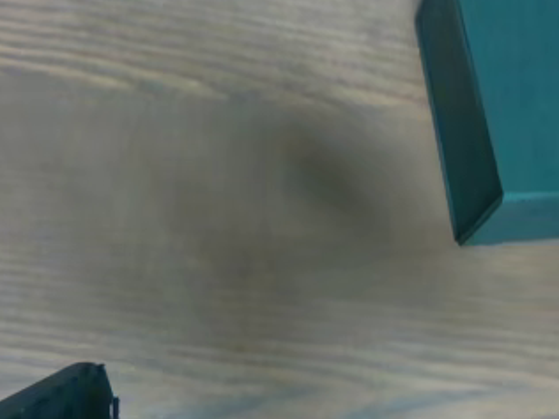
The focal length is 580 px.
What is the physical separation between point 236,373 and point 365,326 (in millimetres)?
77

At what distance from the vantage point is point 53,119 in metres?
0.386

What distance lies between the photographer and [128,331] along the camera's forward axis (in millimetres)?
338

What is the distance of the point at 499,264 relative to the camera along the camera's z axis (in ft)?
1.160

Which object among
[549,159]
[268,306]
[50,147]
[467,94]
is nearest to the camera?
[549,159]

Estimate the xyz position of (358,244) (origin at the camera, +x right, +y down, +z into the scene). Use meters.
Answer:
(0.050, 0.022, 0.357)

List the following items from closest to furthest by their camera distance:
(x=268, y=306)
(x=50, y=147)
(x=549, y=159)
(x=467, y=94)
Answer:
(x=549, y=159)
(x=467, y=94)
(x=268, y=306)
(x=50, y=147)

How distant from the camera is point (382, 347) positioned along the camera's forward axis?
33.4 cm

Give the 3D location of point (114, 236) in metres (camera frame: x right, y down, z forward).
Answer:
(-0.093, 0.015, 0.358)

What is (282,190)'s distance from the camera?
37.0cm

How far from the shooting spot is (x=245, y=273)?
0.350 meters

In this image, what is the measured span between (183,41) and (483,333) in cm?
27.8

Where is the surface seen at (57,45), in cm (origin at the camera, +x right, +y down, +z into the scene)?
(-14.1, -10.8, 40.6)

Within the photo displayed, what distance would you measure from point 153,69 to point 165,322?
16.9cm

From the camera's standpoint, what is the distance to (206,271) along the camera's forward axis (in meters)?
0.351

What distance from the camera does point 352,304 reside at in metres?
0.344

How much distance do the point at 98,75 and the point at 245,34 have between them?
0.100m

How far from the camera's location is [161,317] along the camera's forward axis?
0.341m

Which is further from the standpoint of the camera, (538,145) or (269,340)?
(269,340)

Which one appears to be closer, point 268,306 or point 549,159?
point 549,159

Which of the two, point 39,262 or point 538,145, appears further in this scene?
point 39,262

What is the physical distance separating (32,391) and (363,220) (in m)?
0.289

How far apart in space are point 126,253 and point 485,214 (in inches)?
8.13
